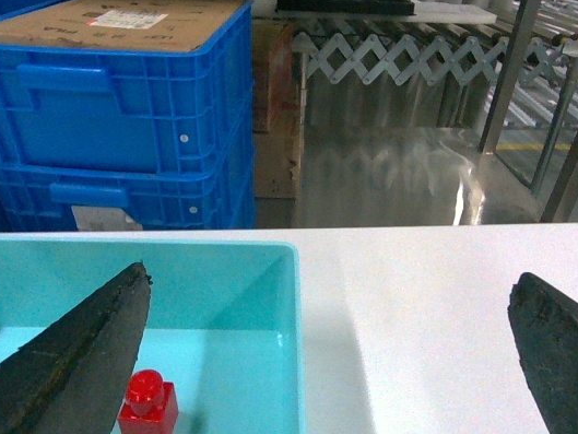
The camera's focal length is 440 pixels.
Q1. Is the separation between the red block and the tool tip below 0.4 m? Answer yes or no.
A1. yes

Q2. Fingertips: closer than 0.7 m to the blue box at (223, 332)? Answer yes or no.
A2. yes

